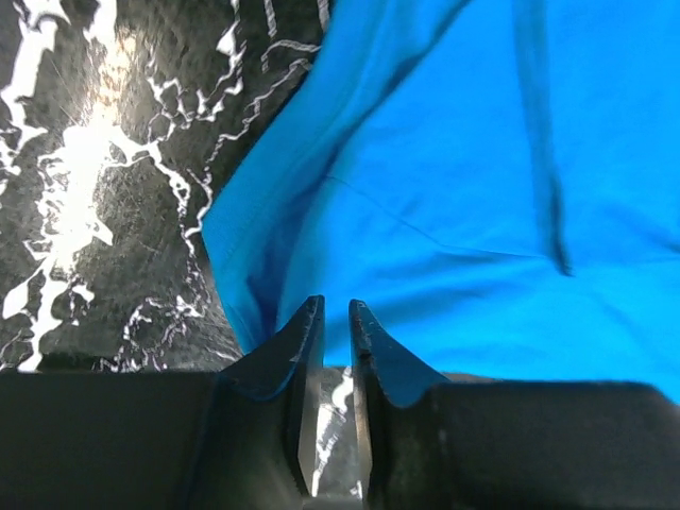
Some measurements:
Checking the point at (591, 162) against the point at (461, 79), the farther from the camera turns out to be the point at (591, 162).
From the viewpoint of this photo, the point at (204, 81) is 140 millimeters away.
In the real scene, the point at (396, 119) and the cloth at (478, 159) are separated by 40 millimeters, point to point.
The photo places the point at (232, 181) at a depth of 152 millimeters.
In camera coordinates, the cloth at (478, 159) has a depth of 169 millimeters.
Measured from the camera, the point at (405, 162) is 160 millimeters away.
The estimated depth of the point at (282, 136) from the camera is 149 millimeters.
